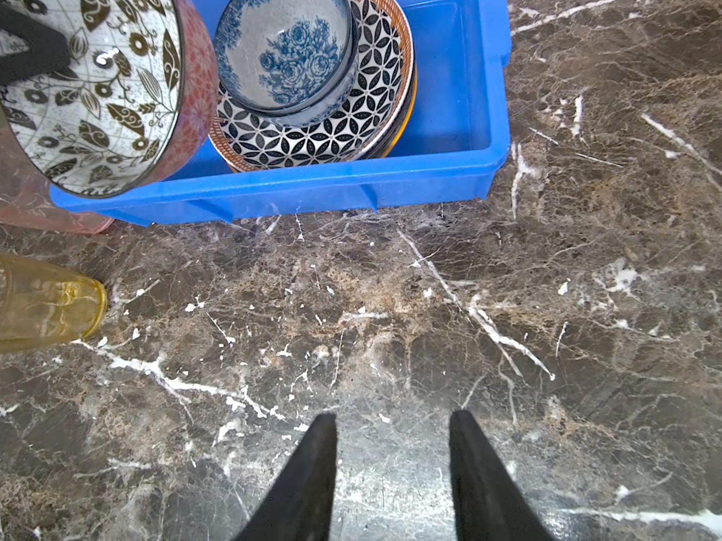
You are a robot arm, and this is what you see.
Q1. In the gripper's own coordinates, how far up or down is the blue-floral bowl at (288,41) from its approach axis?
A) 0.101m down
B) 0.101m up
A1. B

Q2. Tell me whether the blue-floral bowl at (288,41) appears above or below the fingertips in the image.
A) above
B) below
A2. A

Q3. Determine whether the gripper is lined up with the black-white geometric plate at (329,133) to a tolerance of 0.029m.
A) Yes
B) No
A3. B

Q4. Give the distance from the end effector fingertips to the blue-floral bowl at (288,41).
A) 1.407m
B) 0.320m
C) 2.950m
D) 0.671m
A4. B

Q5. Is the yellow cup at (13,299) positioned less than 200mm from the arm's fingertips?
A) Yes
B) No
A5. B

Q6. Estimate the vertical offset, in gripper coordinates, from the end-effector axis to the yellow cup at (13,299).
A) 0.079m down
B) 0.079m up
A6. A

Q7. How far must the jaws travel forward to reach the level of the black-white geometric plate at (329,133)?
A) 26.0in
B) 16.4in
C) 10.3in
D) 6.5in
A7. C

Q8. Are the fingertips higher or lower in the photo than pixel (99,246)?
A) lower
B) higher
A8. A

